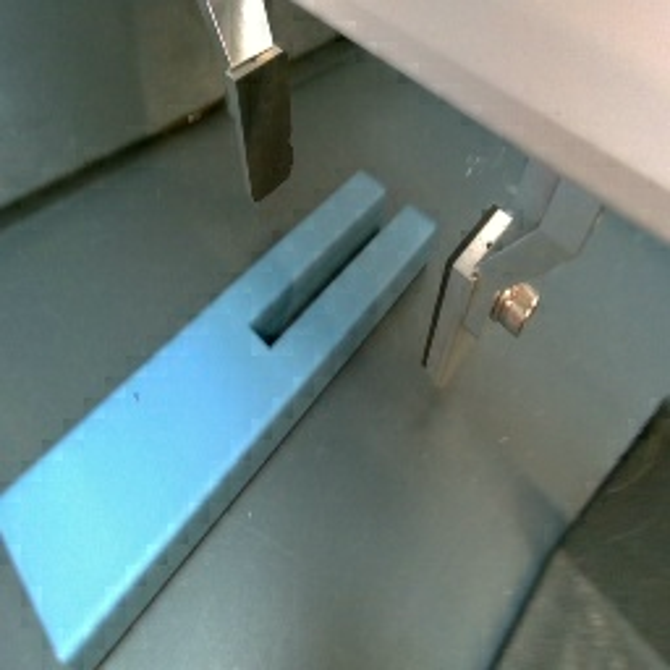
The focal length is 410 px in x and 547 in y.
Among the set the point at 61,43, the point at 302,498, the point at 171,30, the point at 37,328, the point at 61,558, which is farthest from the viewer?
the point at 171,30

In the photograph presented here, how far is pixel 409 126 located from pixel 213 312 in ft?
0.46

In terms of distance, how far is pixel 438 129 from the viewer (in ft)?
0.72

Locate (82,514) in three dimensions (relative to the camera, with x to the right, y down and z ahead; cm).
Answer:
(-6.2, 3.4, 10.2)

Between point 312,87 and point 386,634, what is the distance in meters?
0.21

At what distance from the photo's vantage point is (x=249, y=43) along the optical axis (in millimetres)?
131

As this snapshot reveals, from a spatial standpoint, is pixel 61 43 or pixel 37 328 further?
pixel 61 43

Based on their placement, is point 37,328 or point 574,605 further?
point 37,328

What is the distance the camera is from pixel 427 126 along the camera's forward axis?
21.9 cm

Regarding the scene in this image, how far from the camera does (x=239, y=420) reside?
117 mm

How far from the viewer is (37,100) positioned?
6.68 inches

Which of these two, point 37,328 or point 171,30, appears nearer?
point 37,328

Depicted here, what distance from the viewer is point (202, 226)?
6.93 inches

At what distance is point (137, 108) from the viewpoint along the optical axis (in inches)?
7.47

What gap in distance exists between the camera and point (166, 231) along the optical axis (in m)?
0.17

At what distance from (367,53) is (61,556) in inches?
9.85

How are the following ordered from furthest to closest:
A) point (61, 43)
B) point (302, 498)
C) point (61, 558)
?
point (61, 43), point (302, 498), point (61, 558)

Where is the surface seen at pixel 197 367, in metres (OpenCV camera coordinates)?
(-0.040, 0.007, 0.124)

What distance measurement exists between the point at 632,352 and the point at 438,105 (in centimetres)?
13.8

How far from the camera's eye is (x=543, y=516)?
0.402 feet

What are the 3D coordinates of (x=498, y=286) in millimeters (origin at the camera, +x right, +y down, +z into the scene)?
(45, -10, 106)

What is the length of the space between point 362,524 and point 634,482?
2.79 inches

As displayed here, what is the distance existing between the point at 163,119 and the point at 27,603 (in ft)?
0.52
